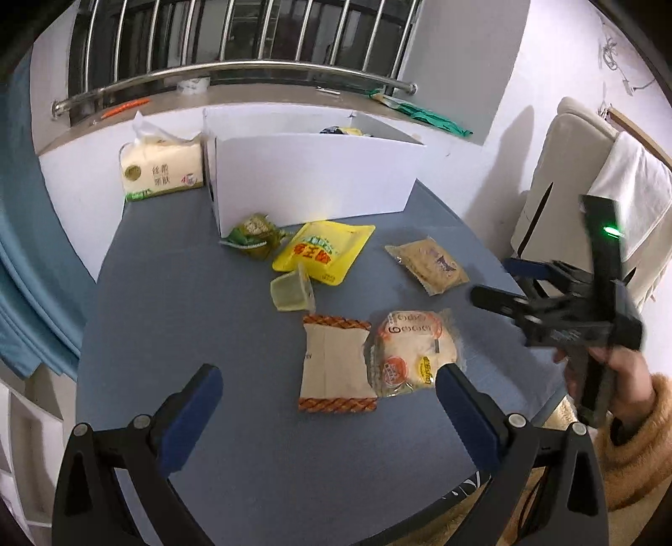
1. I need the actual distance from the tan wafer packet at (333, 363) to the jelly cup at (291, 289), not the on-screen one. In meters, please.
0.072 m
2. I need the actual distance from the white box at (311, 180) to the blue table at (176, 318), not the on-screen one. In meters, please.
0.202 m
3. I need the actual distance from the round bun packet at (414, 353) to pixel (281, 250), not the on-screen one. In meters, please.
0.173 m
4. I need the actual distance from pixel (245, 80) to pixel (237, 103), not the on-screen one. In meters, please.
0.560 m
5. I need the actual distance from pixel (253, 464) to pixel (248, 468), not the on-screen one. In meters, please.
0.005 m
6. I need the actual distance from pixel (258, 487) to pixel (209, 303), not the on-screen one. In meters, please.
0.160 m
